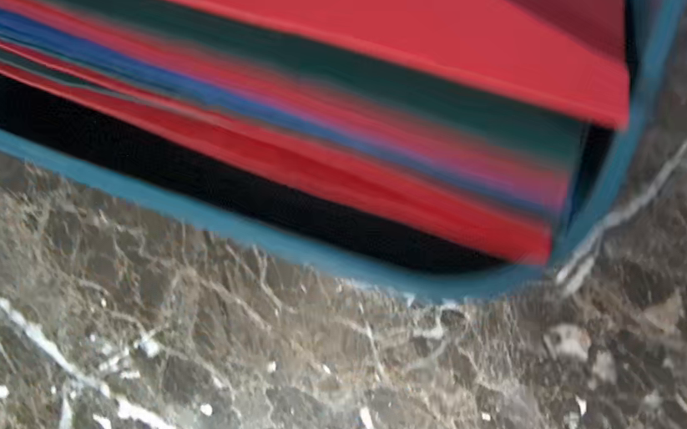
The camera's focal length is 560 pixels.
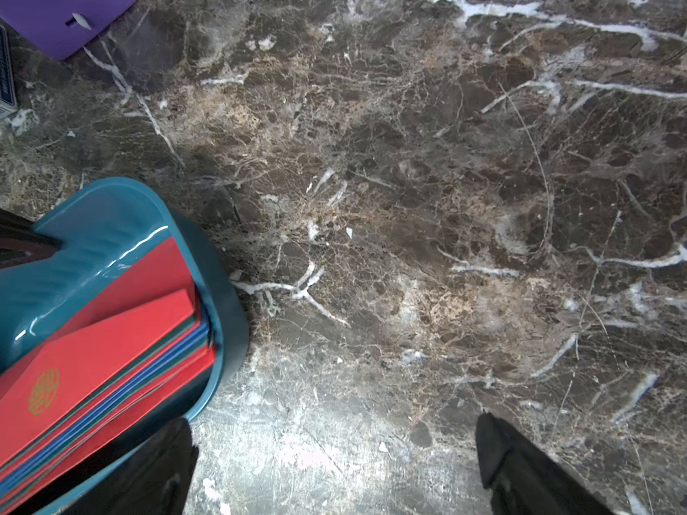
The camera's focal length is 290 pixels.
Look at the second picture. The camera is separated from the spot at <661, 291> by twenty-one centimetres.
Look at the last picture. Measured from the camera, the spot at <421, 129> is twenty-four centimetres away.
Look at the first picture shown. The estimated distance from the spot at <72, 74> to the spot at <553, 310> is seventeen centimetres.
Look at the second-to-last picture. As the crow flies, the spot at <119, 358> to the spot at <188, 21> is fourteen centimetres.
